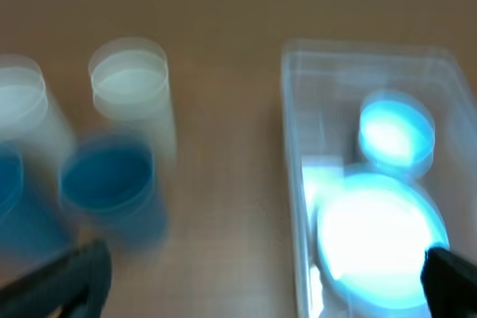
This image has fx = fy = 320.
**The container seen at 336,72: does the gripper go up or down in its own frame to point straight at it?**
down

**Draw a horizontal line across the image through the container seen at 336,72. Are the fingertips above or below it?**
below

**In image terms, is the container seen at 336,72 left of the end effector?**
nope

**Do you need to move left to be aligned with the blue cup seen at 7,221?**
yep

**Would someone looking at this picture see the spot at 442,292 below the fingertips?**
yep

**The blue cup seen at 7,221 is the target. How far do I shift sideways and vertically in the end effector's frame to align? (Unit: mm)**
left by 243, down by 122

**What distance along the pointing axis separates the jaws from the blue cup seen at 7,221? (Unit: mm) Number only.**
159

